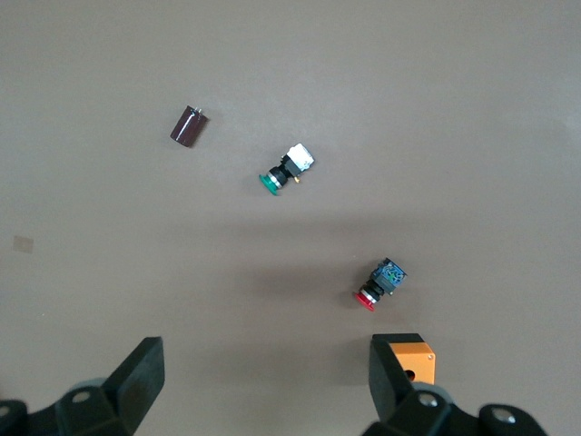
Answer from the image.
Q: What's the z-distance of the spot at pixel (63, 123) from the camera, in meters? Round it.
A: 0.51 meters.
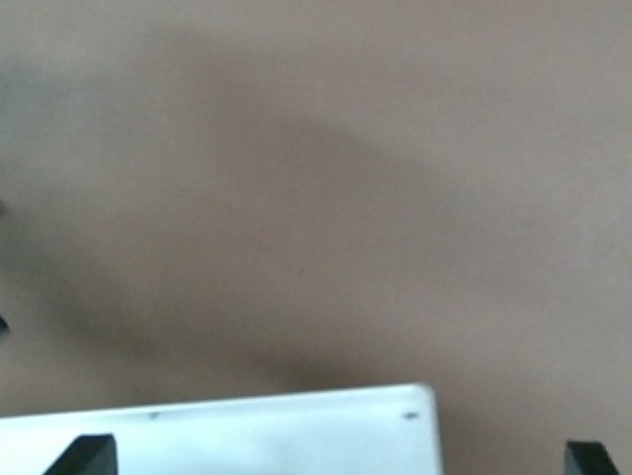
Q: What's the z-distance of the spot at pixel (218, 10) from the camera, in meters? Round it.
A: 0.51 meters.
